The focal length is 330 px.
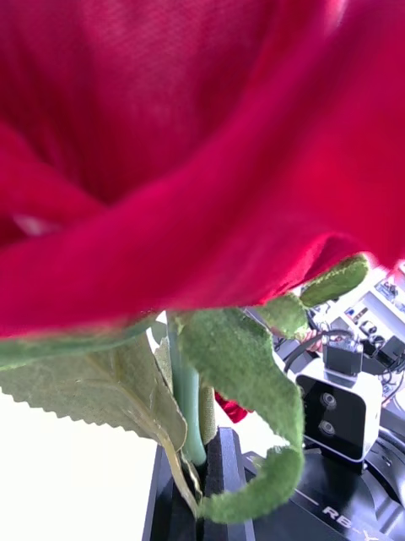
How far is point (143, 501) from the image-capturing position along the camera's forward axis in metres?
0.38

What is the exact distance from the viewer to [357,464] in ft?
0.65

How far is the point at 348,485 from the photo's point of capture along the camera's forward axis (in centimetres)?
19.5

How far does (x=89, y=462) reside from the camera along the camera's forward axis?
1.216 feet

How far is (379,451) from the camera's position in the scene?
23.8cm

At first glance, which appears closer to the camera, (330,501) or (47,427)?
(330,501)

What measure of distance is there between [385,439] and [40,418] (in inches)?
13.56

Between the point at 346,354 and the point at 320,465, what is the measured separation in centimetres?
7.6

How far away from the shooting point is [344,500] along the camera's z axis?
18.6cm

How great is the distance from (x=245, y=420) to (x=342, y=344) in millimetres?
537

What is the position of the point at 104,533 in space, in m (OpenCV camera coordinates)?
(-0.096, 0.262, 0.325)

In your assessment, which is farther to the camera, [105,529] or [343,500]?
[105,529]

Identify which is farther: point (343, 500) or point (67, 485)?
point (67, 485)

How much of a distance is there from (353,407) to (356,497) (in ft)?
0.20

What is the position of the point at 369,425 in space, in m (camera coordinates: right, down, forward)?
(0.093, 0.085, 0.180)

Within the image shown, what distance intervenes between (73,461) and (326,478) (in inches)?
11.04

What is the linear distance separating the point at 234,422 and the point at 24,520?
0.38m

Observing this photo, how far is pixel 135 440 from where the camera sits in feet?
1.45

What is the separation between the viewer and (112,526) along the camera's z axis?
0.34 m

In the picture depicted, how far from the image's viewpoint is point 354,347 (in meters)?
0.19

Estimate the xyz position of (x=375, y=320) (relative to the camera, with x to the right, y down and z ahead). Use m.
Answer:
(2.358, 0.674, 4.429)
